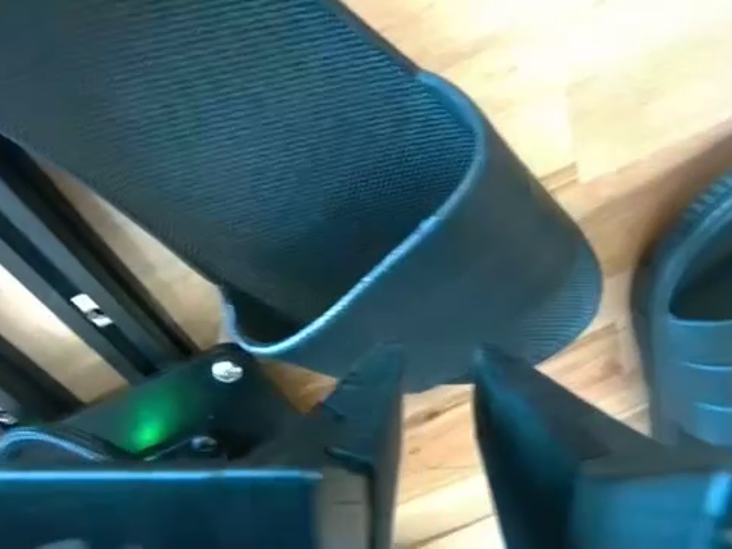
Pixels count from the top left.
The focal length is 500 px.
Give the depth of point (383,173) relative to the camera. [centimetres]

about 15.2 cm

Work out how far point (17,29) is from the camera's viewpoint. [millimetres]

about 130 mm

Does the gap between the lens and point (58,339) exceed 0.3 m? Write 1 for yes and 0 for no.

0

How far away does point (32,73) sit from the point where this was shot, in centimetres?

about 13.4 cm

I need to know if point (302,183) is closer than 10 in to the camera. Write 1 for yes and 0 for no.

1

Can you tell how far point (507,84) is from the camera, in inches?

about 6.9 in

